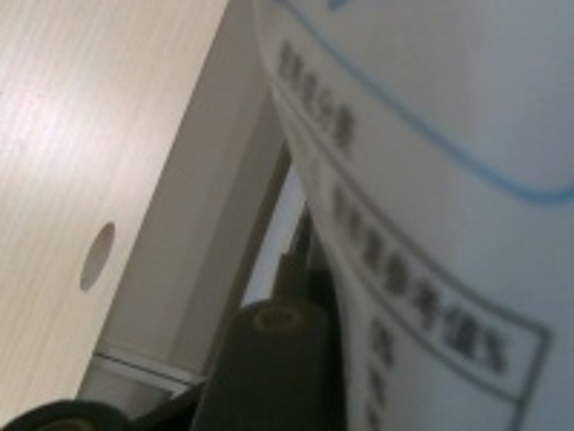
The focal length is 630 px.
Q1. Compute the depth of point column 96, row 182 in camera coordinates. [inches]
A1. Maybe 14.5 in.

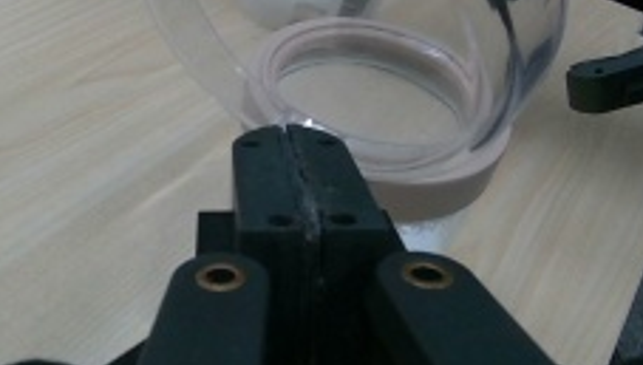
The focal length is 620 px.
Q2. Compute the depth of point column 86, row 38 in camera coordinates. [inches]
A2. Maybe 12.9 in.

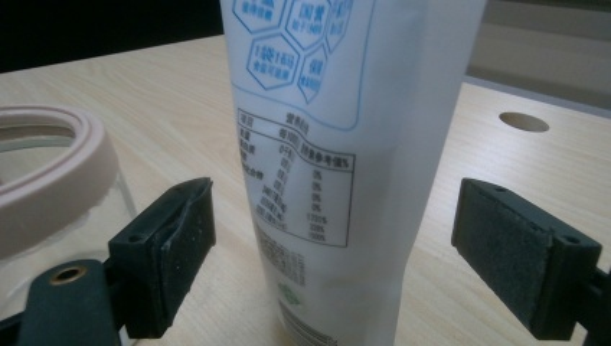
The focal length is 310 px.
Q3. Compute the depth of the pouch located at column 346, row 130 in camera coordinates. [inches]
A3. Maybe 2.4 in.

